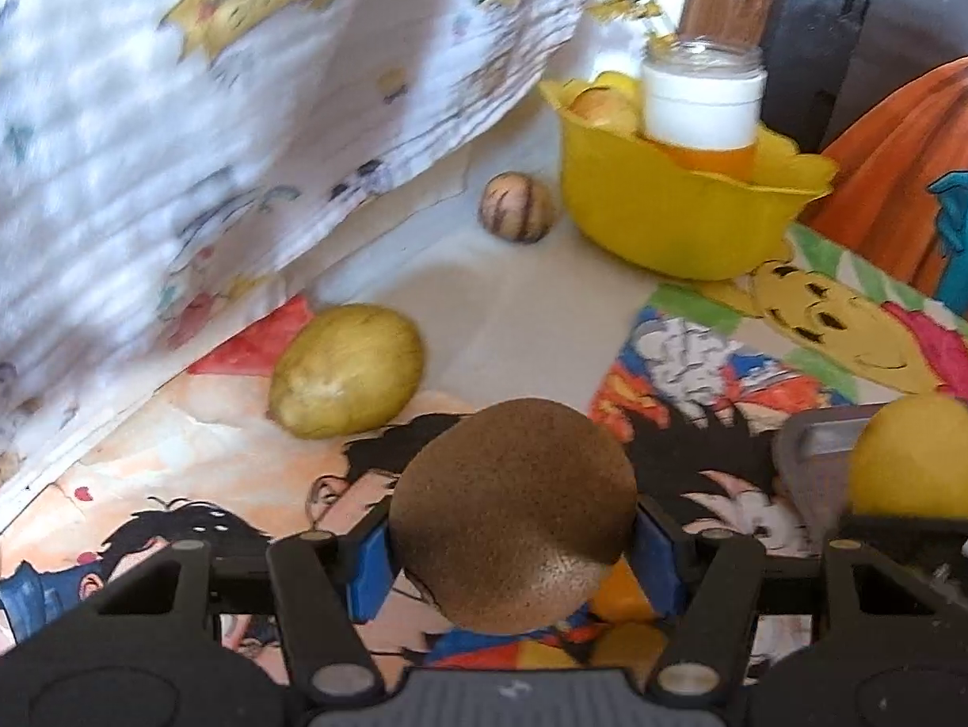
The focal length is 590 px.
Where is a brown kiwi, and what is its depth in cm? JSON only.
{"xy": [512, 511], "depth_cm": 11.9}
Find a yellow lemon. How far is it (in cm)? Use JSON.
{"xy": [927, 458], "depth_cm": 14.8}
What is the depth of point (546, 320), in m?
0.343
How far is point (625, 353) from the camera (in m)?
0.327
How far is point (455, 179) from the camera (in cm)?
38.0
